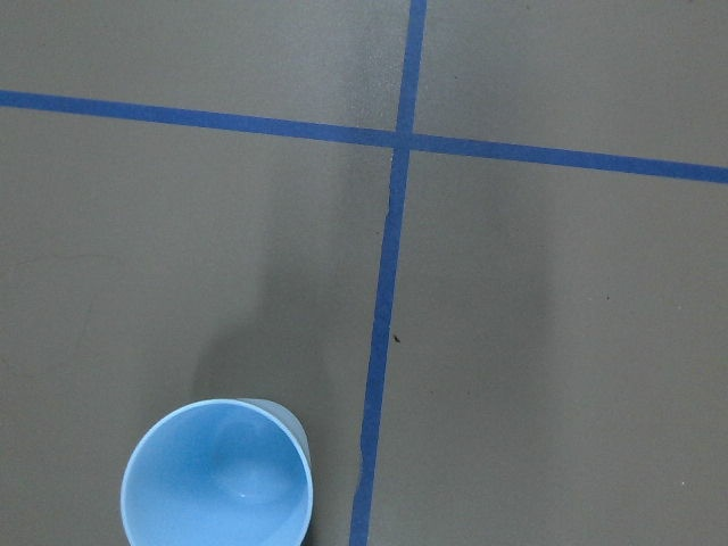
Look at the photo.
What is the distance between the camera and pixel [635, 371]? It's 30.1 centimetres away.
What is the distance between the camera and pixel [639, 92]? It's 31.9 centimetres away.
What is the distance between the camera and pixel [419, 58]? It's 32.2 centimetres away.
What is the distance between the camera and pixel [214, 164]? It's 31.4 centimetres away.
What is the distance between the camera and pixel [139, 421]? It's 29.7 centimetres away.
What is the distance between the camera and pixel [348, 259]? It's 30.8 centimetres away.
